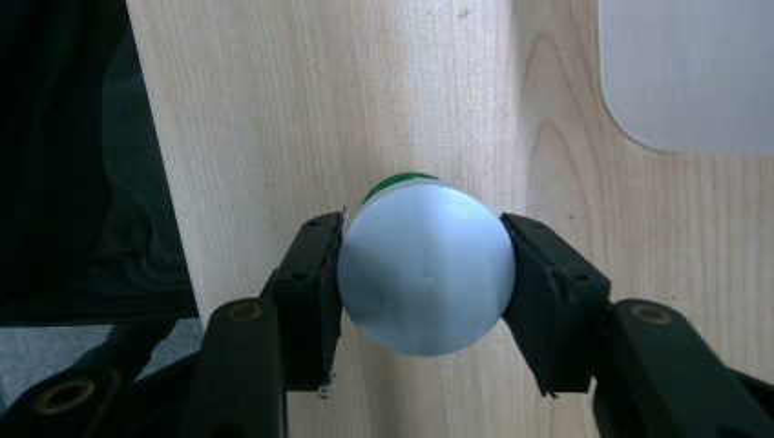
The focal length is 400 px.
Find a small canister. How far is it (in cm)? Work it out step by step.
Pixel: (424, 278)
Opposite edges: (386, 348), (465, 191)
Size in pixels = sqrt((465 - 386)**2 + (348 - 191)**2) = 176 px
True size ~ 3.8 cm
Depth = focal length * true size / size in pixels = 400 * 3.8 / 176 = 8.6 cm
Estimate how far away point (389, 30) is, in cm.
13.1
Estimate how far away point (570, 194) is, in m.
0.139
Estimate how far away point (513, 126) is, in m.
0.136
